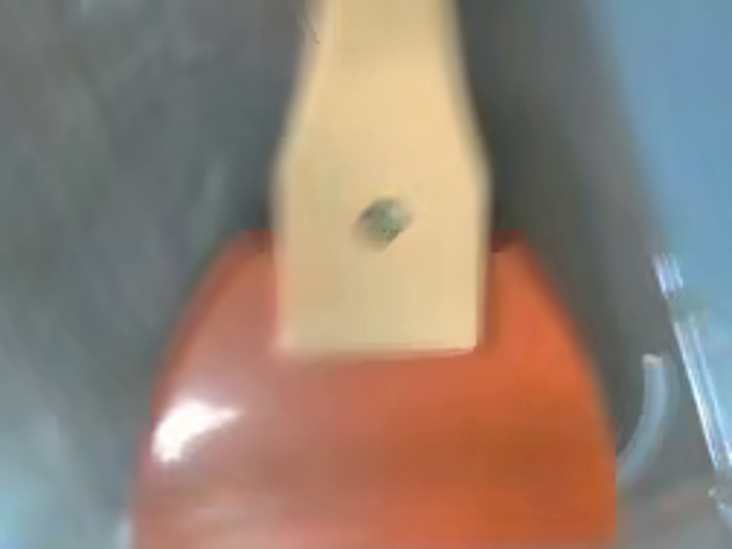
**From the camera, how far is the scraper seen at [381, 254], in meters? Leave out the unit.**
0.174

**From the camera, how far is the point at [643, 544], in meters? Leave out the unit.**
0.219

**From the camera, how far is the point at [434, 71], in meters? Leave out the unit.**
0.164

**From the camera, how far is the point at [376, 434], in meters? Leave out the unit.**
0.191

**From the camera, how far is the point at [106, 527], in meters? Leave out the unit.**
0.209

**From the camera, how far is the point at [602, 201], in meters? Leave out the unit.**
0.193

